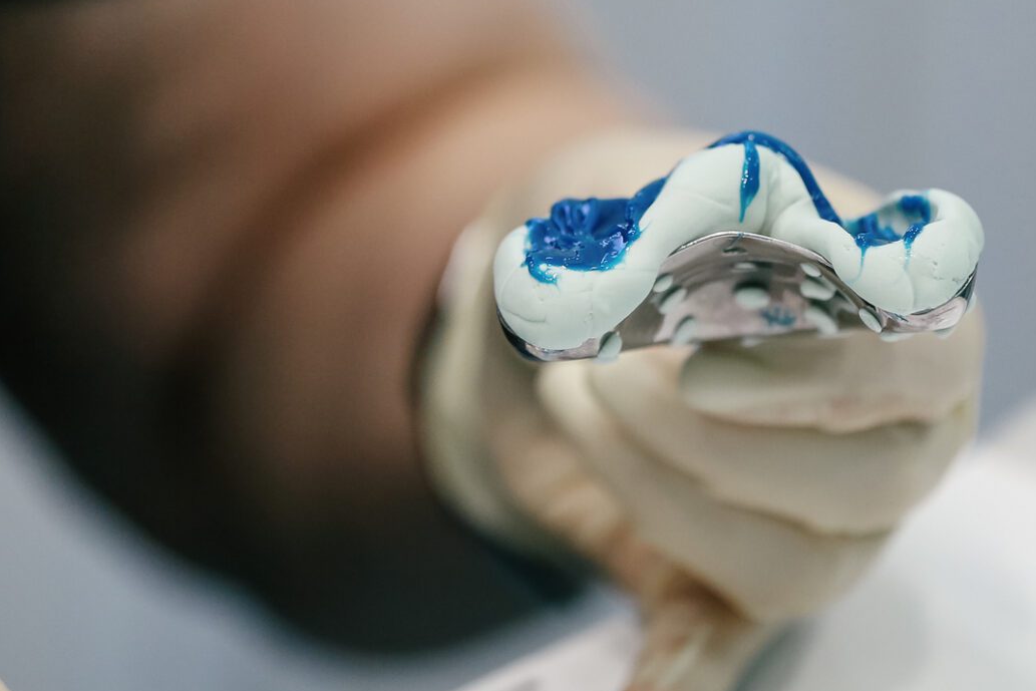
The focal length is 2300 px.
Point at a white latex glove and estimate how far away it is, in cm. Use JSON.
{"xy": [687, 459], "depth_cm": 41.6}
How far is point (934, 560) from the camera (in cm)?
47.9
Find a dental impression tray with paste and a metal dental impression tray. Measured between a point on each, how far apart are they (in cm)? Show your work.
Dental impression tray with paste: pixel (734, 262), depth ≈ 36.5 cm
Metal dental impression tray: pixel (751, 301), depth ≈ 37.5 cm
Offset across the image ≈ 0.7 cm
Depth offset = 37.5 - 36.5 = 1.0 cm
Distance = √(offset across the image² + depth offset²) = √(0.7² + 1.0²) = 1.2 cm
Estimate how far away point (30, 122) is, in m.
0.596
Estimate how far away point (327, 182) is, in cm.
61.8
